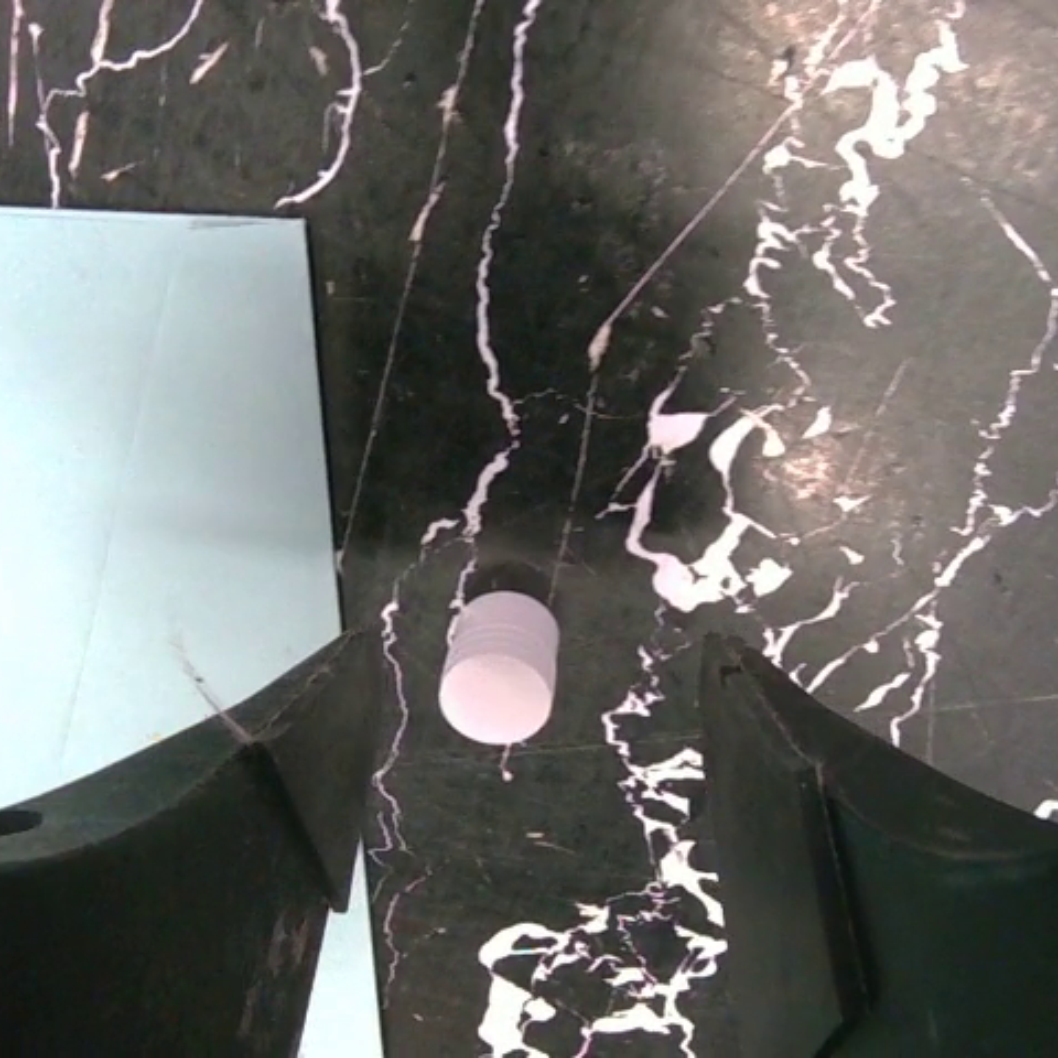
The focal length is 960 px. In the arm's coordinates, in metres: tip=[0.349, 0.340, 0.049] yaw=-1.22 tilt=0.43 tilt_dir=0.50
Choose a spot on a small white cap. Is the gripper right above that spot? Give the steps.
Small white cap: at (503, 644)
Spot straight below the gripper: (551, 564)
Offset right in the image ≈ -0.007 m
Offset up in the image ≈ -0.007 m
Image right, in the arm's axes = (cos(yaw), sin(yaw)) = (cos(-1.22), sin(-1.22)) = (0.344, -0.939)
Image up, in the arm's axes = (-sin(yaw), cos(yaw)) = (0.939, 0.344)
Move = offset right × image right + offset up × image up = -0.007 × (0.344, -0.939) + (-0.007) × (0.939, 0.344) = (-0.009, 0.004) m
New position = tip + move = (0.349, 0.340) + (-0.009, 0.004) = (0.340, 0.344) m
Length of the move = √((-0.009)² + 0.004²) = 0.010 m
Lined up (within 0.02 m)? 0.010 < 0.02, so yes
